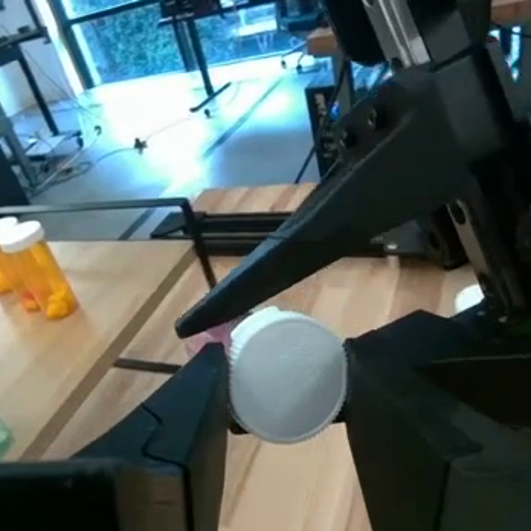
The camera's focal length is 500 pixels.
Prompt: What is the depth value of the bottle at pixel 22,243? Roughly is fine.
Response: About 29 cm.

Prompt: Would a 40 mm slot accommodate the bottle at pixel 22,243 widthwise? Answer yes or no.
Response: Yes.

